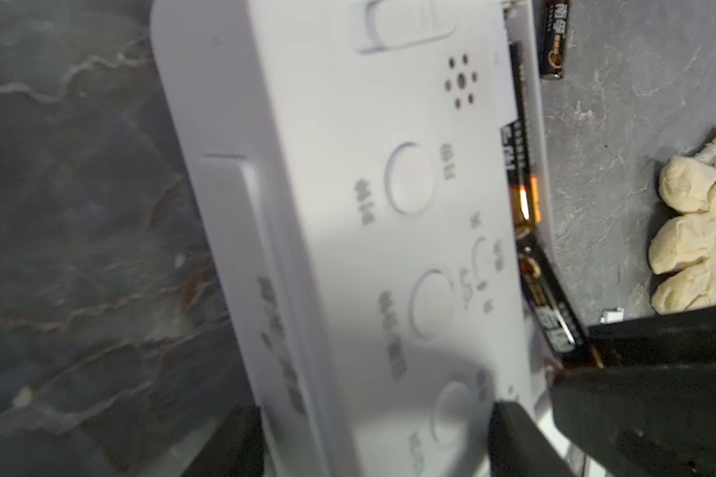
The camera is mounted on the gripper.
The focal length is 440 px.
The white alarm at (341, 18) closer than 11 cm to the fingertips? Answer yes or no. yes
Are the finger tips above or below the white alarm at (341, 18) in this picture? below
